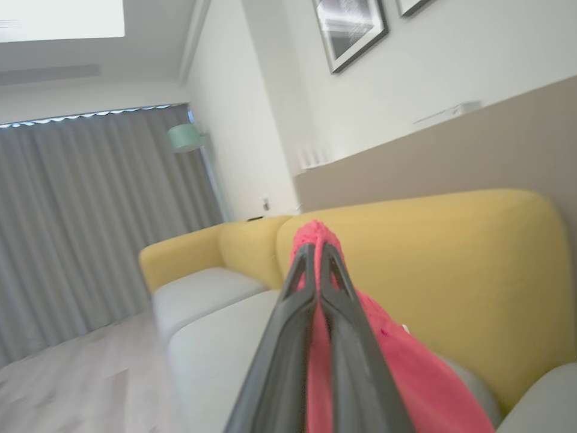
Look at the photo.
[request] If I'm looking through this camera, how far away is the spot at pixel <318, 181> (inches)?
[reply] The distance between the lens and the spot at pixel <318, 181> is 63.0 in.
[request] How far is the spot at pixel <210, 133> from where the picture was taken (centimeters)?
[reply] From the lens, the spot at pixel <210, 133> is about 302.9 cm away.
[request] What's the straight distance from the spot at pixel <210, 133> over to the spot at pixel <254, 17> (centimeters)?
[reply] The spot at pixel <210, 133> and the spot at pixel <254, 17> are 141.2 cm apart.
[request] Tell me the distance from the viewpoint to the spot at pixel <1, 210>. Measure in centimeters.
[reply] The range from the camera to the spot at pixel <1, 210> is 268.0 cm.
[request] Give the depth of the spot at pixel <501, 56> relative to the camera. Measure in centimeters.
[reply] The camera sees the spot at pixel <501, 56> at a depth of 90.5 cm.
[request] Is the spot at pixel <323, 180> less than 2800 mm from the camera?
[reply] yes
